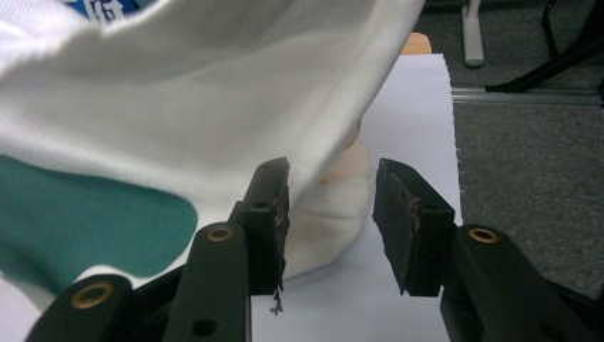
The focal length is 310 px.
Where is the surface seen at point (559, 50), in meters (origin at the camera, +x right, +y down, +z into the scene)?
(1.049, -0.489, 1.253)

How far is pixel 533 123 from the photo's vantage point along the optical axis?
1.051 meters

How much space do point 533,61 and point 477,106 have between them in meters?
0.372

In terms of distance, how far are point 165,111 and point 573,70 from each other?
1.513 m

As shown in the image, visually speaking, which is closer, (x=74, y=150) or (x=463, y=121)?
(x=74, y=150)

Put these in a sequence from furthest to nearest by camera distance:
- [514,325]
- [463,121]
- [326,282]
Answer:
[463,121]
[326,282]
[514,325]

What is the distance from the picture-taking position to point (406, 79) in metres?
0.319

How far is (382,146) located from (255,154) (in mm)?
124

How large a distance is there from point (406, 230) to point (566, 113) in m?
1.331

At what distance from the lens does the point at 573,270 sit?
2.473 feet

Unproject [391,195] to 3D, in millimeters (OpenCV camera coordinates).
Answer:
(26, 7, 89)

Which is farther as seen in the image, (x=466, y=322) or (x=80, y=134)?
(x=80, y=134)

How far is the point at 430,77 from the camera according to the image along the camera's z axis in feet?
1.033

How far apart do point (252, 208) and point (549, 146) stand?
1216 mm

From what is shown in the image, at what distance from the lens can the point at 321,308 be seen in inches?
7.68

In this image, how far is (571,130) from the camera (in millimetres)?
1006

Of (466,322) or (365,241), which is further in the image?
(365,241)

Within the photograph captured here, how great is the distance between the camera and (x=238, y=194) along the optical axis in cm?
19.5

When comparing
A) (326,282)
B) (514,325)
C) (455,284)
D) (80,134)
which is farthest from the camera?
(326,282)

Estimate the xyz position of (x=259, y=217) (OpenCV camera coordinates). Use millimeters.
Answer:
(-10, 11, 73)

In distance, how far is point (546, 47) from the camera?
1.290 meters

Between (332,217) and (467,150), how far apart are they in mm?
984

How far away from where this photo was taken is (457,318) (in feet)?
0.212
